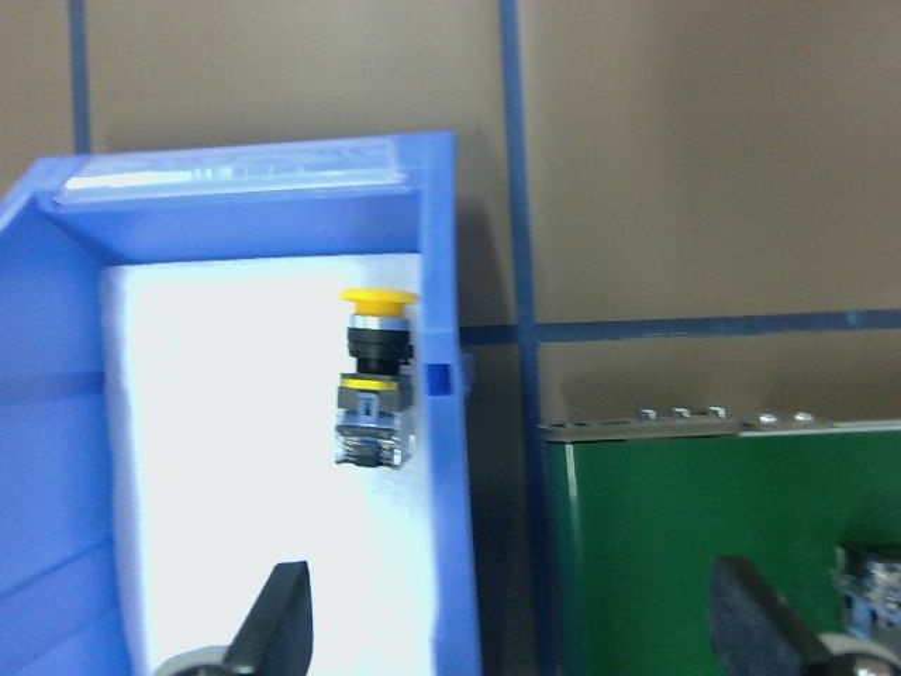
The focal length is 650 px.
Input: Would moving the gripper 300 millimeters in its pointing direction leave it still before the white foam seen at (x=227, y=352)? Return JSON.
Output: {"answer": false}
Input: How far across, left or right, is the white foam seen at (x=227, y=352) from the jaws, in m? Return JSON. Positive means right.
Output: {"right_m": -0.126}
